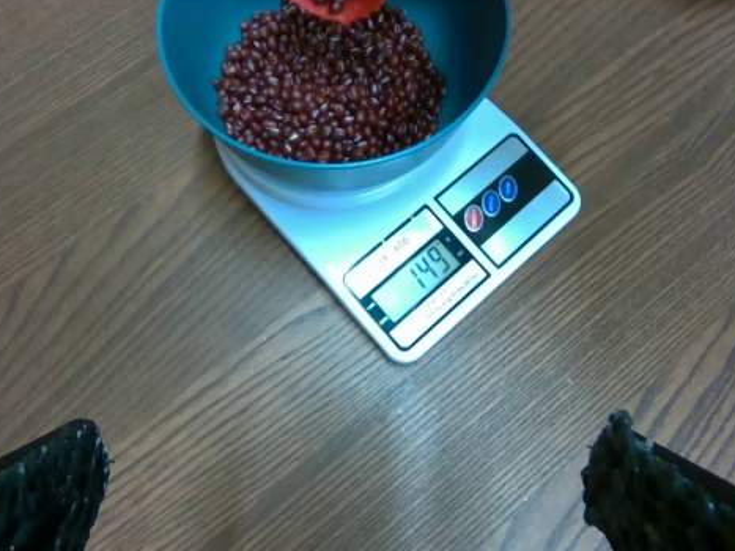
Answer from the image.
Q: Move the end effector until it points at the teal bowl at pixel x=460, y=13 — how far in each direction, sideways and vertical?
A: 0.057 metres to the right; 0.076 metres up
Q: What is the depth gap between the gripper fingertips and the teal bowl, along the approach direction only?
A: ~0.244 metres
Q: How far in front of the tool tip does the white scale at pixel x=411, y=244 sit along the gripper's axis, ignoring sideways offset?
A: ~0.199 metres
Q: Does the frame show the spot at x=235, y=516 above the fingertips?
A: no
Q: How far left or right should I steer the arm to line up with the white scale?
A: 0.032 metres to the right
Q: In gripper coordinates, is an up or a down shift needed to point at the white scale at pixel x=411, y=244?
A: down
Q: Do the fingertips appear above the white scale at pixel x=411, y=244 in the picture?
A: no
